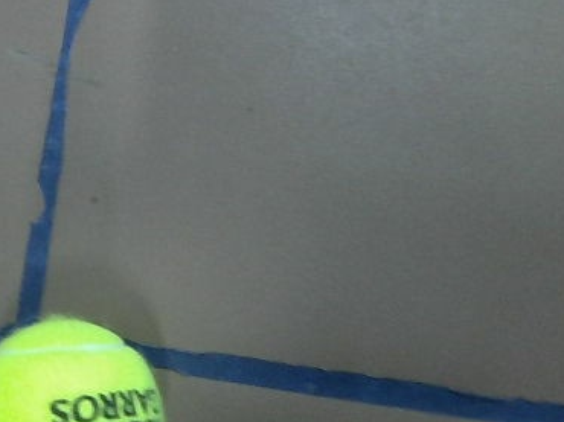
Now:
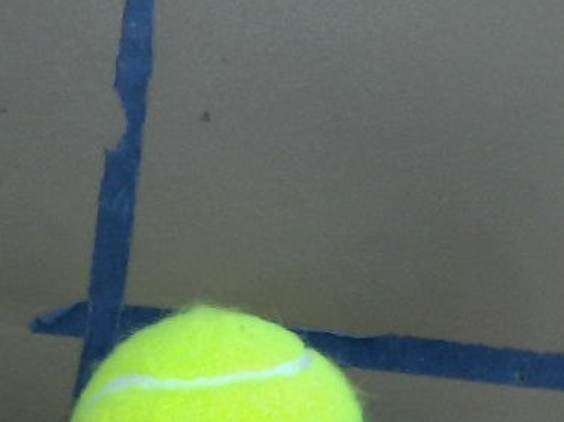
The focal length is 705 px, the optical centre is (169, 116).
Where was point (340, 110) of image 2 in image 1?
[184, 195]
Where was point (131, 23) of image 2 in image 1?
[50, 140]
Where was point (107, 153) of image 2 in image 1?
[31, 224]
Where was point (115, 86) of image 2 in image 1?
[38, 180]
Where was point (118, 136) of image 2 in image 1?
[39, 213]
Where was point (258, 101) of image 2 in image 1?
[129, 189]
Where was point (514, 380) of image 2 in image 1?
[307, 389]
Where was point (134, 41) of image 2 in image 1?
[52, 152]
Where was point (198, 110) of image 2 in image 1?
[90, 196]
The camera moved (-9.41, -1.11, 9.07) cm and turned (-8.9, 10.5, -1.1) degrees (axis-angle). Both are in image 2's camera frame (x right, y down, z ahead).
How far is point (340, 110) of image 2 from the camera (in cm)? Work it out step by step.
Match in image 1: (184, 195)
Lens distortion: small
Corrected for the turn = (184, 195) rotated by (8.9, -10.5, 1.1) degrees = (53, 84)
Shift in x = 53 - 340 = -287 px
Pixels from centre = 53 - 169 = -116 px
Depth = (focal length * move right - pixels from centre * move ahead) / shift = (705 * (-9.41) - (-116) * 9.07) / (-287) = (-6634.05 - (-1052.12)) / (-287) = -5581.93 / (-287) = 19.4 cm
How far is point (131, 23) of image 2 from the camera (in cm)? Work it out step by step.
Match in image 1: (50, 140)
Lens distortion: small
Corrected for the turn = (50, 140) rotated by (8.9, -10.5, 1.1) degrees = (-90, 24)
Shift in x = -90 - 131 = -221 px
Pixels from centre = -90 - 169 = -259 px
Depth = (focal length * move right - pixels from centre * move ahead) / shift = (705 * (-9.41) - (-259) * 9.07) / (-221) = (-6634.05 - (-2349.13)) / (-221) = -4284.92 / (-221) = 19.4 cm
